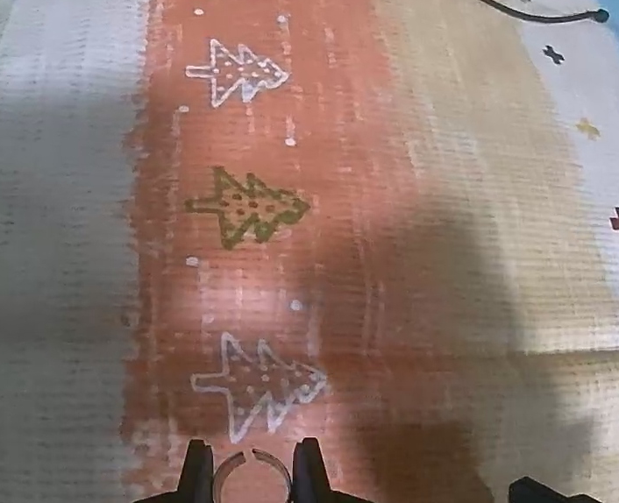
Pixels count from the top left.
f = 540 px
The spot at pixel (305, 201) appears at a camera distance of 20.1 cm.
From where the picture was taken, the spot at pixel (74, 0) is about 21.6 cm away.
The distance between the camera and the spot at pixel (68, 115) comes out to 19.0 cm.
